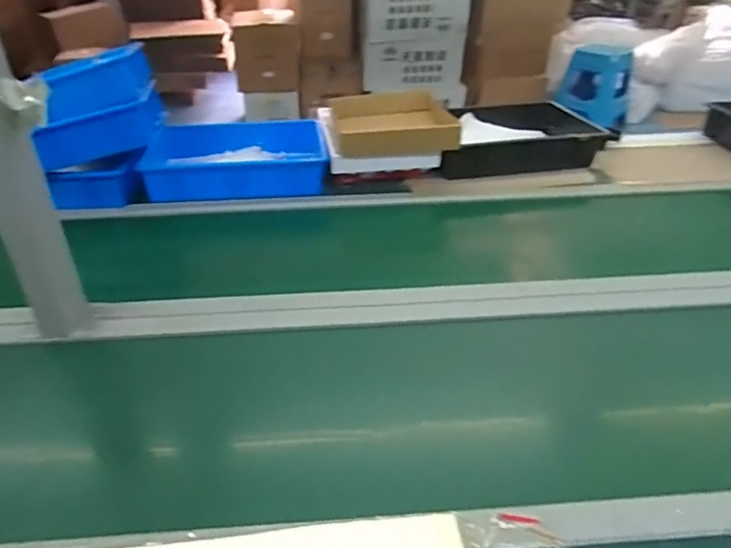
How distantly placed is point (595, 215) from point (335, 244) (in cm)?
64.8

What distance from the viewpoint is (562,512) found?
1.896 feet

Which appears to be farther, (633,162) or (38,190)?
(633,162)

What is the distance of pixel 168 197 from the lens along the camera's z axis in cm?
110.4

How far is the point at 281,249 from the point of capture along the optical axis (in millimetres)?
1092

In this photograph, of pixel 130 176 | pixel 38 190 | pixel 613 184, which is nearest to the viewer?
pixel 38 190

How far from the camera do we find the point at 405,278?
1253 mm

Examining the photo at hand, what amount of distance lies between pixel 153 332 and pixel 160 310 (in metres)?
0.036

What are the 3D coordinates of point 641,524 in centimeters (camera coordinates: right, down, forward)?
(28.5, 25.8, 57.7)

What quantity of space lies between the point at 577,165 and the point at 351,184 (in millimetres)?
554

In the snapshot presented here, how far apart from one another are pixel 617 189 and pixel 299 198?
0.748 metres

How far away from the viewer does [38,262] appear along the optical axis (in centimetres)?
71.0

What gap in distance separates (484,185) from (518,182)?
0.267 ft

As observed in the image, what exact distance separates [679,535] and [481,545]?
0.670 ft

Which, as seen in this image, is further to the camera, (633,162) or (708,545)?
(633,162)

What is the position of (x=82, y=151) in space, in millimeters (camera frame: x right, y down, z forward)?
(-575, -250, 980)

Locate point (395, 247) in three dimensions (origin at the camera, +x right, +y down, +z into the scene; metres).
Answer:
(0.068, -0.064, 1.190)

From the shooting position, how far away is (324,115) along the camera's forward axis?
130.4 cm

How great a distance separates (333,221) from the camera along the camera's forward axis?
110.2 centimetres

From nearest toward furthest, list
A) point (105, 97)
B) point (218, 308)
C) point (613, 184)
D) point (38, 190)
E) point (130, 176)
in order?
point (38, 190), point (218, 308), point (105, 97), point (130, 176), point (613, 184)

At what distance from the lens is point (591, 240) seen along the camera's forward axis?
52.01 inches

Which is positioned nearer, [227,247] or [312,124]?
[227,247]

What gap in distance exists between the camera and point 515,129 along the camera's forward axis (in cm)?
145.2
